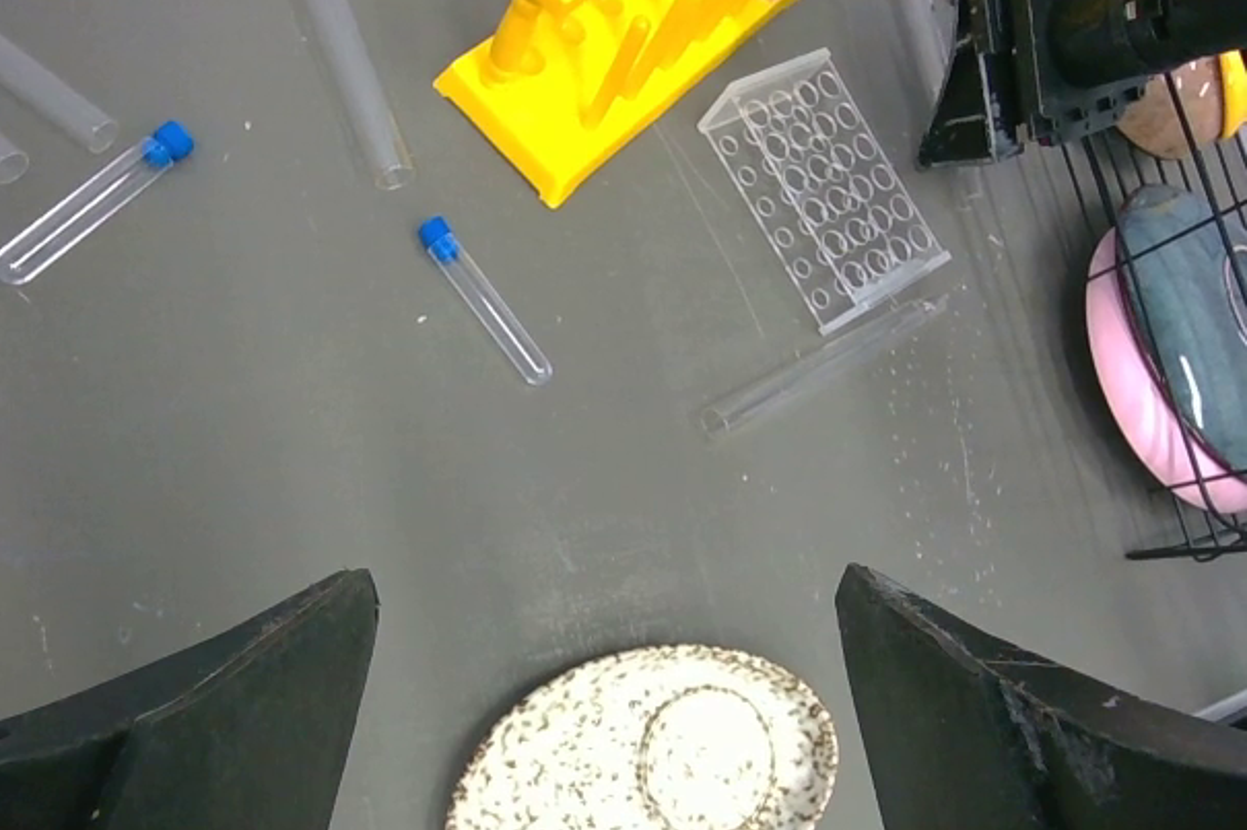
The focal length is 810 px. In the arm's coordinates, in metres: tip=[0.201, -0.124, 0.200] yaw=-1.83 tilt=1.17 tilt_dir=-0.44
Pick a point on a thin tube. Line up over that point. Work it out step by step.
Thin tube: pixel (81, 122)
Spot straight below the gripper: (420, 648)
Gap right in the image ≈ -0.145 m
Gap up in the image ≈ 0.194 m
Image right, in the arm's axes = (cos(yaw), sin(yaw)) = (cos(-1.83), sin(-1.83)) = (-0.256, -0.967)
Image up, in the arm's axes = (-sin(yaw), cos(yaw)) = (0.967, -0.256)
Move = gap right × image right + gap up × image up = -0.145 × (-0.256, -0.967) + 0.194 × (0.967, -0.256) = (0.225, 0.091) m
New position = tip + move = (0.201, -0.124) + (0.225, 0.091) = (0.426, -0.033) m
Length of the move = √(0.225² + 0.091²) = 0.243 m
Lined up before moving (within 0.02 m)? 0.243 ≥ 0.02, so no
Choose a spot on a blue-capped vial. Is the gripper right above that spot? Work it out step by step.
Blue-capped vial: pixel (44, 241)
Spot straight below the gripper: (420, 648)
Gap right in the image ≈ -0.149 m
Gap up in the image ≈ 0.143 m
Image right, in the arm's axes = (cos(yaw), sin(yaw)) = (cos(-1.83), sin(-1.83)) = (-0.256, -0.967)
Image up, in the arm's axes = (-sin(yaw), cos(yaw)) = (0.967, -0.256)
Move = gap right × image right + gap up × image up = -0.149 × (-0.256, -0.967) + 0.143 × (0.967, -0.256) = (0.176, 0.107) m
New position = tip + move = (0.201, -0.124) + (0.176, 0.107) = (0.377, -0.017) m
Length of the move = √(0.176² + 0.107²) = 0.206 m
Lined up (within 0.02 m)? 0.206 ≥ 0.02, so no
